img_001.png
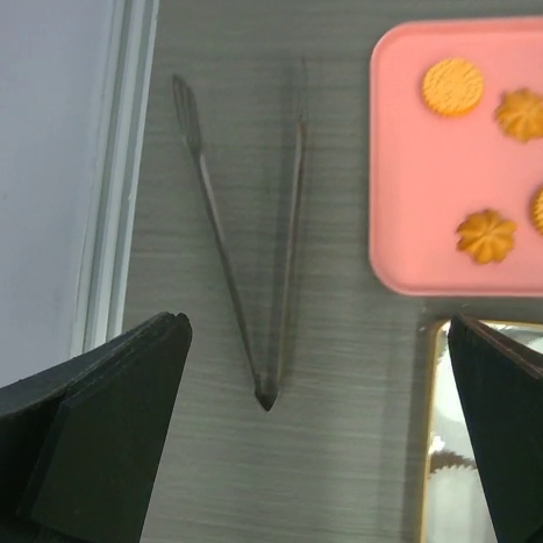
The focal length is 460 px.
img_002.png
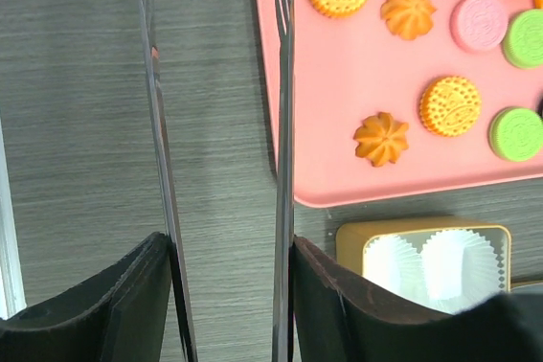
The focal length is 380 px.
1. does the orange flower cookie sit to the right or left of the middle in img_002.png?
Right
